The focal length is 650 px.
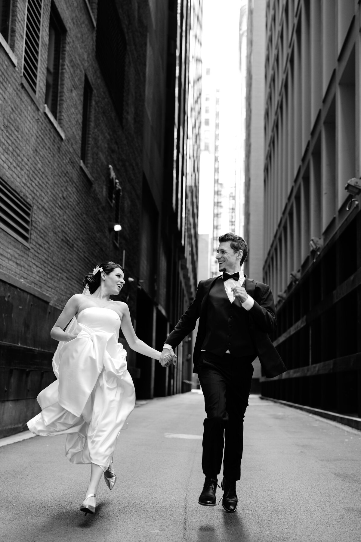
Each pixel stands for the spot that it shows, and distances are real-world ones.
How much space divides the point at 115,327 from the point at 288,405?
23.3 m

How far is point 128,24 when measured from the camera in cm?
2259

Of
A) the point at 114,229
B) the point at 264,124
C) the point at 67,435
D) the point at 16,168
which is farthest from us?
the point at 264,124

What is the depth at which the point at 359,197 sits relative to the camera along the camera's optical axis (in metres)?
14.8

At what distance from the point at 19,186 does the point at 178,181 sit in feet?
104

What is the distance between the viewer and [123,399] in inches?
206

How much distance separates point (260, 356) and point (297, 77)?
2654 centimetres

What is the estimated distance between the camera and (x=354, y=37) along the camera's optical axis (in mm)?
16172

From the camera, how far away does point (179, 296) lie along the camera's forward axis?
54594 mm

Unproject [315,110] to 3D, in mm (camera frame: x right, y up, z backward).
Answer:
(4712, 5602, -22906)

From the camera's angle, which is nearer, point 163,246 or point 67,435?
point 67,435

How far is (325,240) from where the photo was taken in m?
20.3

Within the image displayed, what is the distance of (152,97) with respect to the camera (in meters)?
31.4

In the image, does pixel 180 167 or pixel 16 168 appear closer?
pixel 16 168

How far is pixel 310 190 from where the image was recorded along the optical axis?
25531mm

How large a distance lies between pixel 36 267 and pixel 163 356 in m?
7.11

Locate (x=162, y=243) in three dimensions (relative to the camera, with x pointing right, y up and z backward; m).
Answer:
(-1.05, 1.59, -37.69)

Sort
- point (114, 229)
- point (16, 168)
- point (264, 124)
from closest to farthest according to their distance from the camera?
point (16, 168) → point (114, 229) → point (264, 124)

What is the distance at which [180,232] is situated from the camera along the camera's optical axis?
46125 millimetres

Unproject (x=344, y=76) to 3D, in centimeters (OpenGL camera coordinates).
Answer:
(445, 528, -1780)

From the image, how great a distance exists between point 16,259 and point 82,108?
6.36 metres

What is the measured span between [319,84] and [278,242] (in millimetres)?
15582
